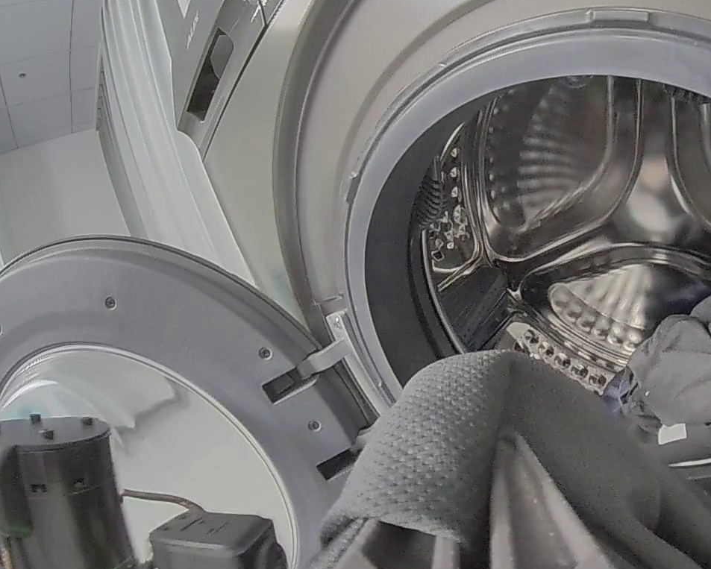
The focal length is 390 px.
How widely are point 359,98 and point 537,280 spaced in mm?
388

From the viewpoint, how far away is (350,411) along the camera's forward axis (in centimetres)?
31.1

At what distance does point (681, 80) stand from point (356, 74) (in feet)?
0.51

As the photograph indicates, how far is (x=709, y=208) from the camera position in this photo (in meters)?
0.27

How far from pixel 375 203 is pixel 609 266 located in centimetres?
34.0

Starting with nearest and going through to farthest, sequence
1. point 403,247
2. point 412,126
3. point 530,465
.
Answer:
1. point 530,465
2. point 412,126
3. point 403,247

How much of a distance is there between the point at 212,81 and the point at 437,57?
8.98 inches

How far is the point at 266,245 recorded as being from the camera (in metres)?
0.35

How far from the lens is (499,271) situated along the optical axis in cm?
48.8

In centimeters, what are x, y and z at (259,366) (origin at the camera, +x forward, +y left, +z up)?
(30.0, 7.3, -6.2)

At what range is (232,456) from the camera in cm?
30.7

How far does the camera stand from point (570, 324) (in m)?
0.48

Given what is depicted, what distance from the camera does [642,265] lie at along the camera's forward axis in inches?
13.95

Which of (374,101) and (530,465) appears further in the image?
(374,101)

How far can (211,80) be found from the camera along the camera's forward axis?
29.7cm

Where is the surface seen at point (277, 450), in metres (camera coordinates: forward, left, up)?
(0.304, 0.065, -0.129)

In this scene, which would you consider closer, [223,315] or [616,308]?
[223,315]
